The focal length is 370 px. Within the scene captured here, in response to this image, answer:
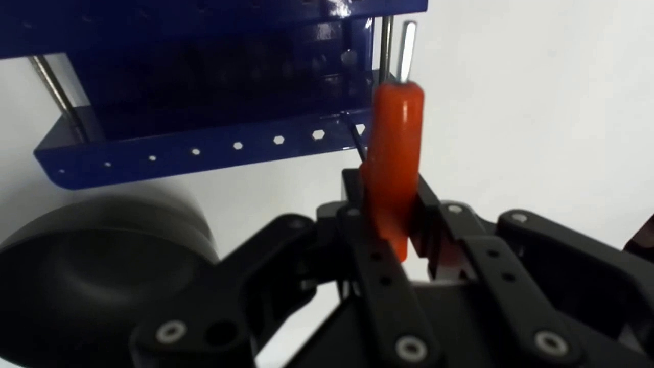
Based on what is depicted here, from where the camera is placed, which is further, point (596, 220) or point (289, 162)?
point (596, 220)

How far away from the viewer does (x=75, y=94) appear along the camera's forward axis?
9.67 inches

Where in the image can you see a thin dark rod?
[358,139]

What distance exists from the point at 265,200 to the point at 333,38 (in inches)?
5.76

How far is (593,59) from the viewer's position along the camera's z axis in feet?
0.95

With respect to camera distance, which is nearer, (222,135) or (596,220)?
(222,135)

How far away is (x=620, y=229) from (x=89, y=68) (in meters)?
0.53

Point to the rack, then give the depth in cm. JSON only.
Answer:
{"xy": [225, 95], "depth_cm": 24.9}

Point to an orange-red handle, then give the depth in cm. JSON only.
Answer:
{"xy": [396, 133], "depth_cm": 13.2}

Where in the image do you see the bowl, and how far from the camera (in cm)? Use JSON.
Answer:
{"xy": [109, 286], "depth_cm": 34.1}

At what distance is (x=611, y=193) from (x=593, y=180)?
0.121ft

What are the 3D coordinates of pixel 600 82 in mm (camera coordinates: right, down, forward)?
(220, -84, 304)

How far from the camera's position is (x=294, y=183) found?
1.036ft

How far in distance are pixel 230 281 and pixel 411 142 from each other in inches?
3.09

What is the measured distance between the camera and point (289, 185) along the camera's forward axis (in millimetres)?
316

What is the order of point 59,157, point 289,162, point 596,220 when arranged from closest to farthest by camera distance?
point 59,157 < point 289,162 < point 596,220

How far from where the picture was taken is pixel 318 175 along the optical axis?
0.32 metres

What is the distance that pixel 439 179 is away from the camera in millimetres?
334

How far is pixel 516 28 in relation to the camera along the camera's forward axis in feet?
0.88

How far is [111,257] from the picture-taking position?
1.068ft

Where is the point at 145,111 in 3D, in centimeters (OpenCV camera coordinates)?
(-11.8, -4.8, 24.1)
